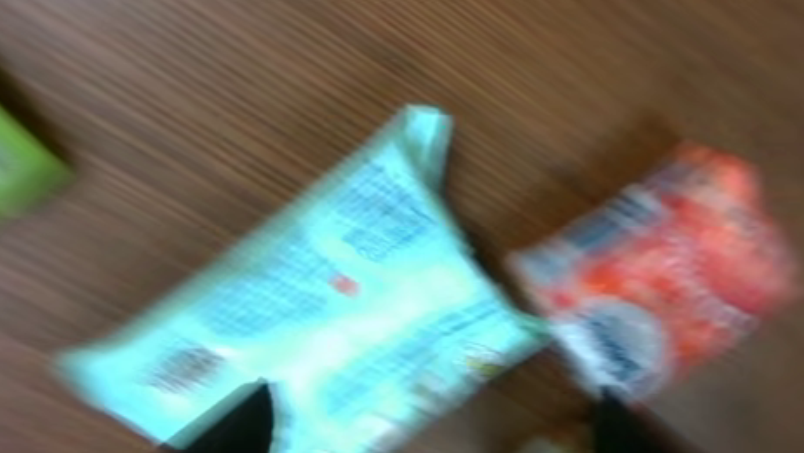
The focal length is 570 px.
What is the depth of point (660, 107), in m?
0.19
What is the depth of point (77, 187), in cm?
16.9
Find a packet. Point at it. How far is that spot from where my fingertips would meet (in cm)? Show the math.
Where the fingertips would meet: pixel (432, 411), depth ≈ 9.5 cm
Packet: pixel (656, 281), depth ≈ 16.6 cm
Forward = object depth − fingertip depth = 16.6 − 9.5 = 7.1 cm
Right of the fingertips ≈ 6.6 cm
Down from the fingertips ≈ -1.2 cm
Straight-line distance = √(forward² + right² + down²) = √(7.1² + 6.6² + (-1.2)²) = 9.8 cm
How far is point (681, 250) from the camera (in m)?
0.17
